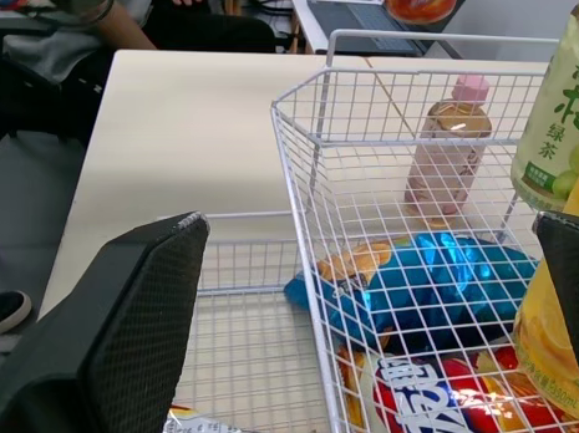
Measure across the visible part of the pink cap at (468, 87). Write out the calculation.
Real span ≈ 3.1 cm
Endpoints: (455, 86), (489, 90)
Apparent span = √((489 − 455)² + (90 − 86)²) = 34 px
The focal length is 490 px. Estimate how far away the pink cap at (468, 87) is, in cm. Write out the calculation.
Distance from the camera = focal length × real span ÷ apparent span = 490 × 3.1 ÷ 34 = 44.7 cm
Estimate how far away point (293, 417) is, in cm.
34.6
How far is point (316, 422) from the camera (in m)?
0.35
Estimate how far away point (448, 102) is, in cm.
44.7
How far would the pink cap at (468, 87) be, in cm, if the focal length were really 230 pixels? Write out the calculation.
Distance from the camera = focal length × real span ÷ apparent span = 230 × 3.1 ÷ 34 = 21.0 cm
